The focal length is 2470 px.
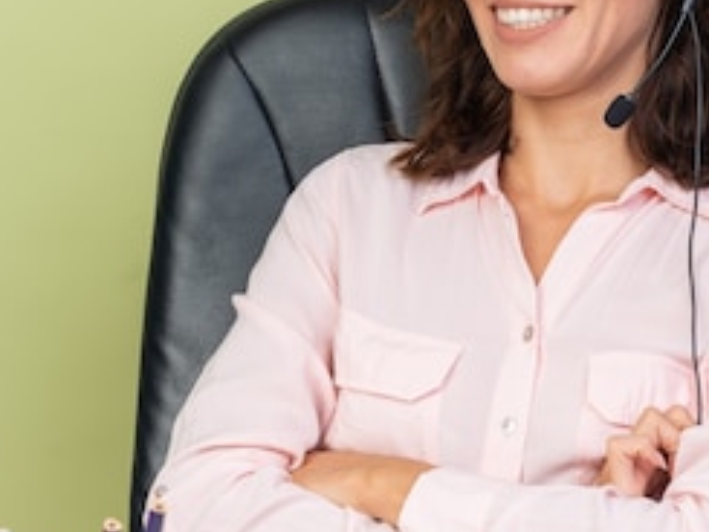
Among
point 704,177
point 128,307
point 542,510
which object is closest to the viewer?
point 542,510

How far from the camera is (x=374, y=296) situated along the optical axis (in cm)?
209

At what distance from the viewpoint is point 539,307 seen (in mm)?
2040

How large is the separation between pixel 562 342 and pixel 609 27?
0.28 meters

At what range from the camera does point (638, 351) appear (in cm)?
199

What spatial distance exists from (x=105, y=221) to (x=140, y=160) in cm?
7

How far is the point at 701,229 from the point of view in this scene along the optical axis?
206 centimetres

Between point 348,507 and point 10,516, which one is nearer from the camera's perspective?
point 348,507

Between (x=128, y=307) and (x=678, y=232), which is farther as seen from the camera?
(x=128, y=307)

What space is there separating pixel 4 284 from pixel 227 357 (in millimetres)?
569

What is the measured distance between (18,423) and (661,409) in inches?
32.9

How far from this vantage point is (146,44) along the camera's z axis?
2516mm

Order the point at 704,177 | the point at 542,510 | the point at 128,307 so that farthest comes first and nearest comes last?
1. the point at 128,307
2. the point at 704,177
3. the point at 542,510

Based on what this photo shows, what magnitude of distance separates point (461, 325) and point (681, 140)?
0.26 m

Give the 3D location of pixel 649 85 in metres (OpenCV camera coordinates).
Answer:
(0.26, -0.16, 2.16)

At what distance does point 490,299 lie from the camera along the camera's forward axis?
2062 millimetres

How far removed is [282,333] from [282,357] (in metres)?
0.02

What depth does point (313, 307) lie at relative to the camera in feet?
6.82

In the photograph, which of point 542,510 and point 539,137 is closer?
point 542,510

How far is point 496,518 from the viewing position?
1.79 metres

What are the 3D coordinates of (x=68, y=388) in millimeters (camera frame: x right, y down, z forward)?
(-293, 126, 2556)

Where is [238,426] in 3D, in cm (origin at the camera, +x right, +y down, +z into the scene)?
(-9, 13, 196)

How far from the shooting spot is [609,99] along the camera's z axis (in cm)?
215
